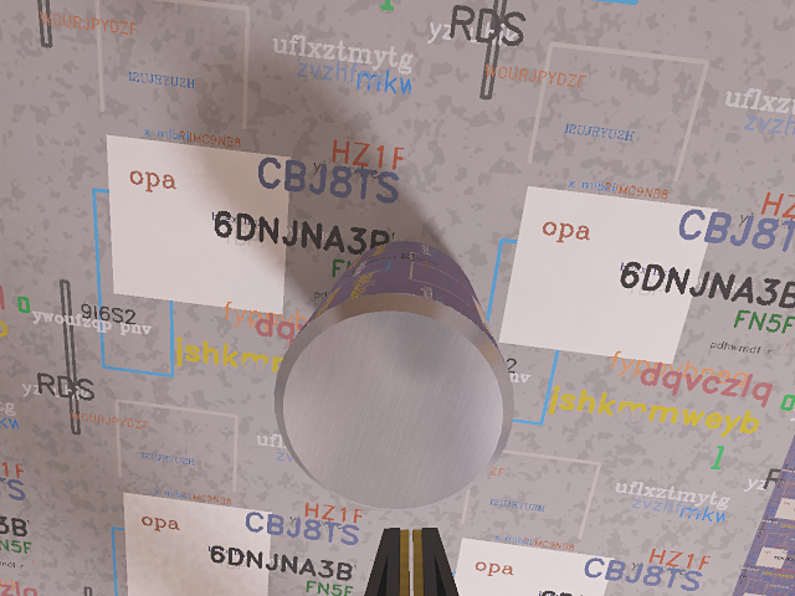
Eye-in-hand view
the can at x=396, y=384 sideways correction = left: 0.004 meters
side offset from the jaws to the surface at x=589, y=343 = right: 0.095 meters
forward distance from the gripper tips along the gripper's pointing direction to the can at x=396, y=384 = 0.050 meters
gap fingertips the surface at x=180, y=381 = 0.211 meters
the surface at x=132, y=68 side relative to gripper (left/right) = left
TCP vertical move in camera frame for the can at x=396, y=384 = up
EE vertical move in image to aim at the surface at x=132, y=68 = up
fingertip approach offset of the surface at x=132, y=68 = 0.170 meters
